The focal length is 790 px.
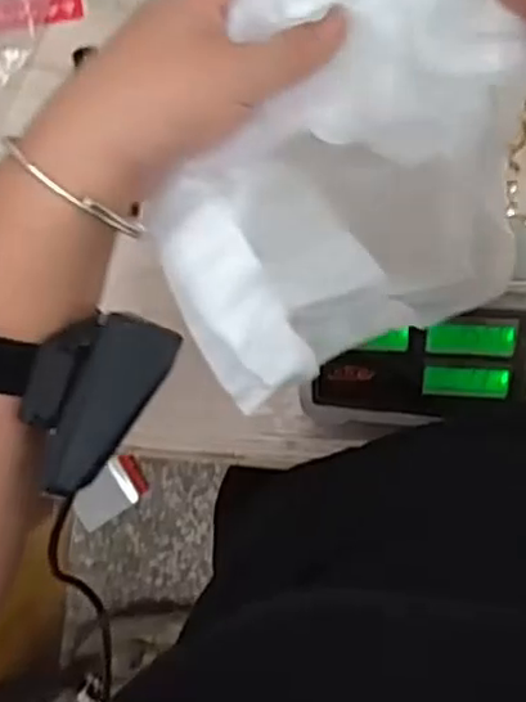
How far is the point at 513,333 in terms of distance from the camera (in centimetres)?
51.0

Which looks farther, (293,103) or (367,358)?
(367,358)

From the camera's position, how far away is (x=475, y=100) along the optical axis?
32.1 centimetres

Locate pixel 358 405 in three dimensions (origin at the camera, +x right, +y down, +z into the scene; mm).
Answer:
(68, 36, 555)

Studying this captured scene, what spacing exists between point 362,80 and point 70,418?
18.5cm

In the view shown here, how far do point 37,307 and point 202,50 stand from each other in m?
0.12

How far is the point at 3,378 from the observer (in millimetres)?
307

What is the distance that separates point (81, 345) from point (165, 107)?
0.316 feet

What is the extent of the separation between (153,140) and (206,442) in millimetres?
333

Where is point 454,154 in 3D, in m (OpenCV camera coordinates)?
(0.087, -0.089, 0.342)

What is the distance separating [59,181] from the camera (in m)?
0.29

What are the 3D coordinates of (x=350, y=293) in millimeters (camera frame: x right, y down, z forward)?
(41, -27, 357)

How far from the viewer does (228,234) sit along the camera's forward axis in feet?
1.01

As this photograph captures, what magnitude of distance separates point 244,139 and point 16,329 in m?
0.12

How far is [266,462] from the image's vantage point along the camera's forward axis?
1.987 feet

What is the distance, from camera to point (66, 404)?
1.000 ft

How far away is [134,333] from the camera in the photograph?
30.9cm

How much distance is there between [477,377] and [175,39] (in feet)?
1.09

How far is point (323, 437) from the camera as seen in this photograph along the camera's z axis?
592mm
